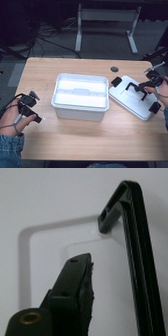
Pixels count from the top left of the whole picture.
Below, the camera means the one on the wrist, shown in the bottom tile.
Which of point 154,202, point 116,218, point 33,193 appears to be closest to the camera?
point 116,218

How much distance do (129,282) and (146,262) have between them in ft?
0.214

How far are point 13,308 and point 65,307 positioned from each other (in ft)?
0.297

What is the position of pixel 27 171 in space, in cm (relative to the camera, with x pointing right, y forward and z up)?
(-3.7, 17.6, 5.4)

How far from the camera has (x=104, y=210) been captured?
0.422 feet

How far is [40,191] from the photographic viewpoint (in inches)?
6.64

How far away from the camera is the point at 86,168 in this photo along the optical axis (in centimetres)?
16.4

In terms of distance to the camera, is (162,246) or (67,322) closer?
(67,322)

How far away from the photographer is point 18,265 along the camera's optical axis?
0.160 meters

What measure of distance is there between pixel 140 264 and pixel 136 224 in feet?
0.047

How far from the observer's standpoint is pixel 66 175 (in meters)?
0.166

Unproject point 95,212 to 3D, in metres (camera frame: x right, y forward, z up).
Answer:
(0.008, 0.155, 0.024)

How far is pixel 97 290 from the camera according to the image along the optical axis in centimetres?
14.9

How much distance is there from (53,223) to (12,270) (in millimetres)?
38

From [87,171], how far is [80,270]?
0.096 metres

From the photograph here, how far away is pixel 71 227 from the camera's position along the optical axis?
16.2cm

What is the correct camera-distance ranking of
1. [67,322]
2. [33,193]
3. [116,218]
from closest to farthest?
[67,322] → [116,218] → [33,193]

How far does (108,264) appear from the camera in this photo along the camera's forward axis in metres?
0.150

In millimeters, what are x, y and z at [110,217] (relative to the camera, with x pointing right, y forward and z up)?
(13, 121, 17)

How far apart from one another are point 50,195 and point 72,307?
0.110 metres

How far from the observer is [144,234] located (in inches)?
3.29

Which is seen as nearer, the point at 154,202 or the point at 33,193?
the point at 154,202

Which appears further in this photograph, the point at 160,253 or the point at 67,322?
the point at 160,253
